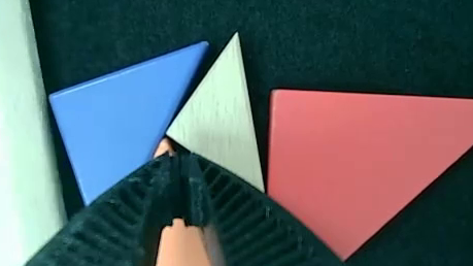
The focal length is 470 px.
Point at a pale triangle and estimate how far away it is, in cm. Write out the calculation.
Location: (222, 122)
Opposite edges: (169, 125), (250, 112)
Apparent size = sqrt((250 - 169)^2 + (125 - 112)^2) = 82 px
True size ≈ 2.3 cm
Depth = focal length * true size / apparent size = 470 * 2.3 / 82 = 13.2 cm
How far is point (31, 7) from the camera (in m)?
0.140
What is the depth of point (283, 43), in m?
0.139
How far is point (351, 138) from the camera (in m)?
0.131
